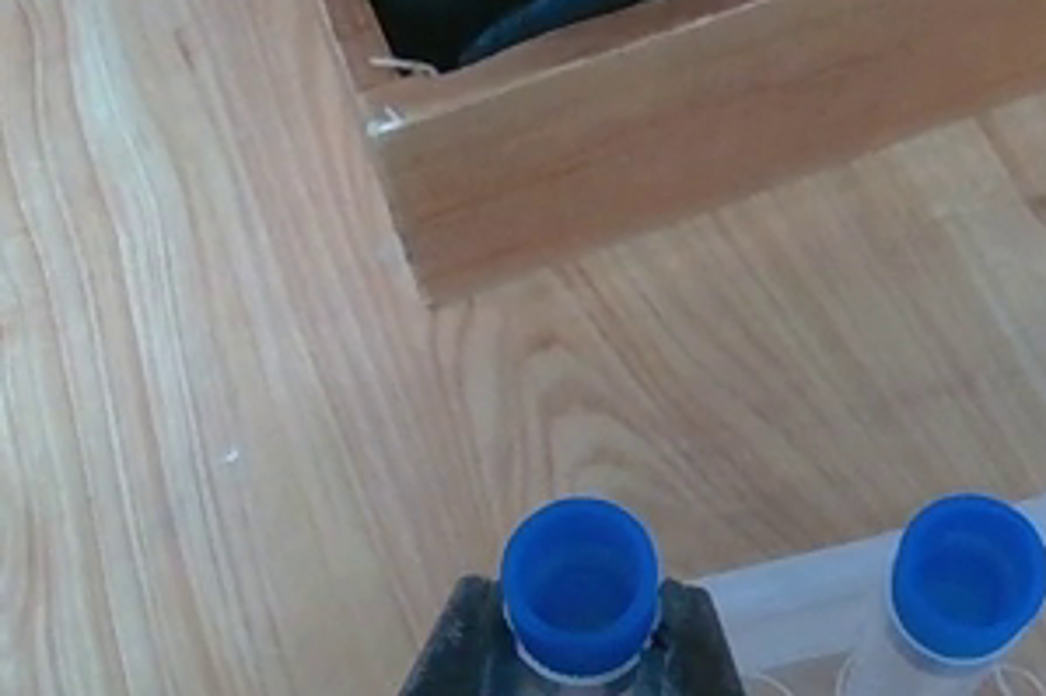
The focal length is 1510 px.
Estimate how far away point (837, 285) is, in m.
0.233
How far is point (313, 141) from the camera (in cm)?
24.5
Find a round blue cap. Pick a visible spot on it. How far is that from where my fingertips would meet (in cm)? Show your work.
Where the fingertips would meet: pixel (597, 626), depth ~ 14.9 cm
Round blue cap: pixel (582, 568), depth ~ 11.9 cm
Ahead = object depth - fingertip depth = 11.9 - 14.9 = -3.0 cm
Right of the fingertips ~ 0.0 cm
Down from the fingertips ~ -0.8 cm
Total distance = sqrt(ahead**2 + right**2 + down**2) = sqrt((-3.0)**2 + 0.0**2 + (-0.8)**2) = 3.1 cm
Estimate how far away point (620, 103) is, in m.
0.203
